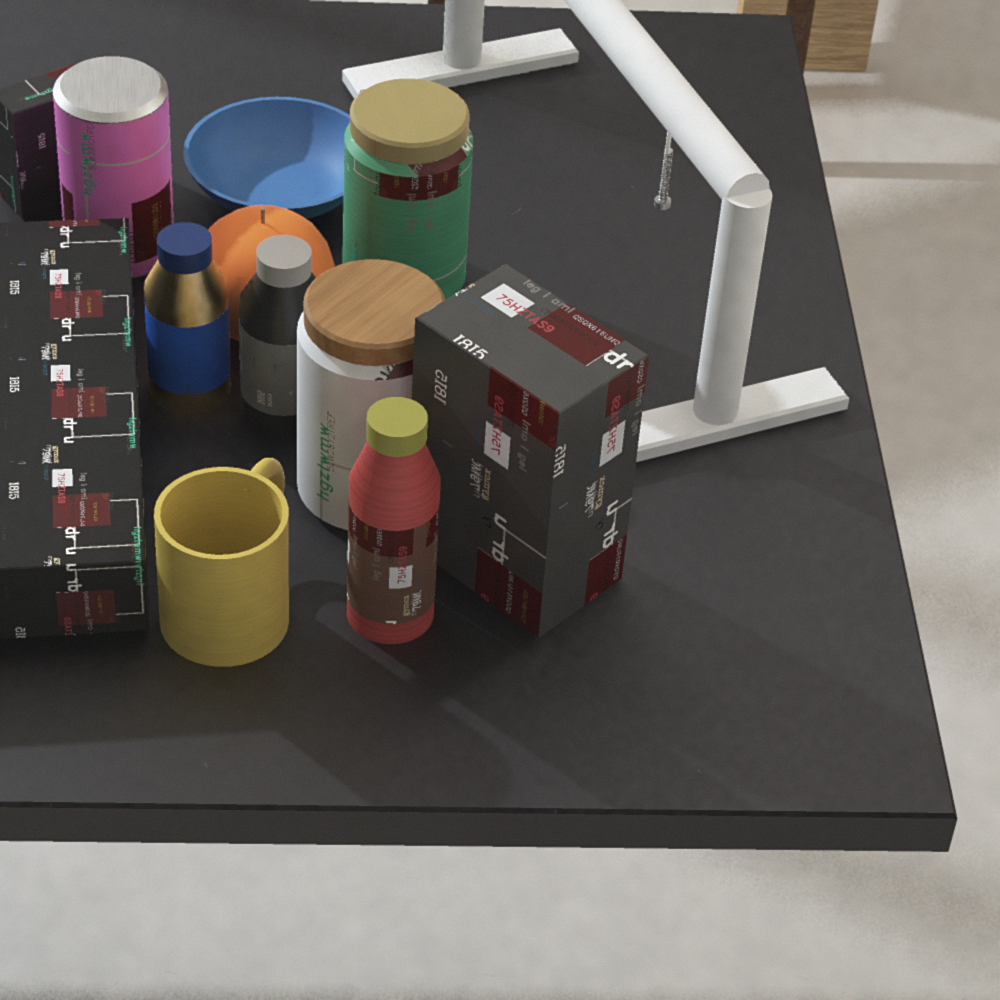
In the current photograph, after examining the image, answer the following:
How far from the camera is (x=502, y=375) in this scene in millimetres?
1247

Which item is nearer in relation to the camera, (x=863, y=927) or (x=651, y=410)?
(x=651, y=410)

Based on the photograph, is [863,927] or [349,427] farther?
[863,927]

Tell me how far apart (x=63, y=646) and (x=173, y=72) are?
529 millimetres

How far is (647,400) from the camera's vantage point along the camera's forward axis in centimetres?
148.1

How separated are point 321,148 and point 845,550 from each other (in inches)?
18.02

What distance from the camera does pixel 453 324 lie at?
1273 millimetres

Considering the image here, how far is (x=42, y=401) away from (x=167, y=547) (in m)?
0.156

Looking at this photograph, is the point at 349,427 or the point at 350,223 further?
the point at 350,223

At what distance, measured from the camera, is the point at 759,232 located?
1.360m

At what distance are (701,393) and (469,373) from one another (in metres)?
0.218

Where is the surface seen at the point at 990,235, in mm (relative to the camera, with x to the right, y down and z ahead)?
(517, -279, 2678)

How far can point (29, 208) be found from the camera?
157.2cm

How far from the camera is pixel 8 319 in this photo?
142.3cm

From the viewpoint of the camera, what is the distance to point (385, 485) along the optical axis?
49.50 inches

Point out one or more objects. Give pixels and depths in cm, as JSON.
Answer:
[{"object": "bowl", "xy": [271, 155], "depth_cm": 162.9}]

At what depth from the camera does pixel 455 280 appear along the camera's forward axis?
1525 millimetres

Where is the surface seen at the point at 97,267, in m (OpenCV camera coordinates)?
(-0.231, -0.134, 1.462)
